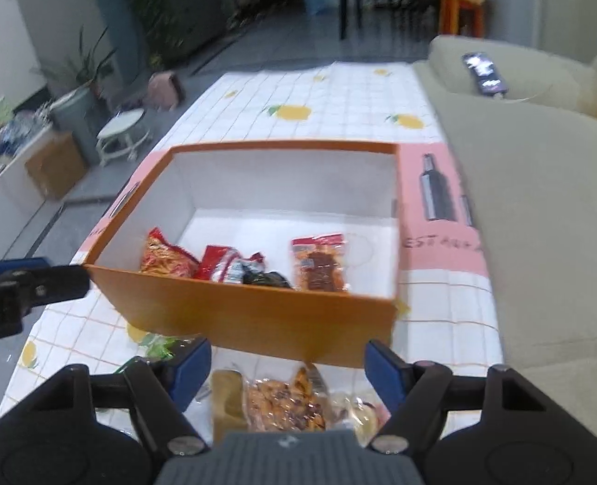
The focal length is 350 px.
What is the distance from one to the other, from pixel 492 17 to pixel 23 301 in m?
2.94

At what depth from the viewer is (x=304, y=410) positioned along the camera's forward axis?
27.4 centimetres

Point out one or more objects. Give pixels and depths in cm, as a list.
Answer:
- tan packet [227,396]: 27.9 cm
- bench [341,104]: 72.7 cm

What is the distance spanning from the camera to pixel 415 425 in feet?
0.20

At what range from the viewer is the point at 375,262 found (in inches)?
15.80

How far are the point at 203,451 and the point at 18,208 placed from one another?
6.103 feet

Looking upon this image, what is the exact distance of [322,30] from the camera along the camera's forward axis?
316.1cm

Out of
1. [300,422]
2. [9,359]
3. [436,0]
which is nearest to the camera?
[300,422]

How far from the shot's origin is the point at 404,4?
10.153ft

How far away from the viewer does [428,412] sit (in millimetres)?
67

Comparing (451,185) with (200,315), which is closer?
(200,315)

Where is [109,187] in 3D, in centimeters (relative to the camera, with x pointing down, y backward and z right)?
(-26.5, -141.4, -86.2)

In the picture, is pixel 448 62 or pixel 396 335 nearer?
pixel 396 335

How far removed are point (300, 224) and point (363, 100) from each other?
1.398 feet

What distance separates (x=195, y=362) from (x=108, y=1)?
3.04 m

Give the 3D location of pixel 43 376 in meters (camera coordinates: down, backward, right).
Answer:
(0.167, -0.332, -0.328)

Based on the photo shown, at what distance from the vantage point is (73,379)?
0.228 feet

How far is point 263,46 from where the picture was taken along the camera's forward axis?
9.593ft
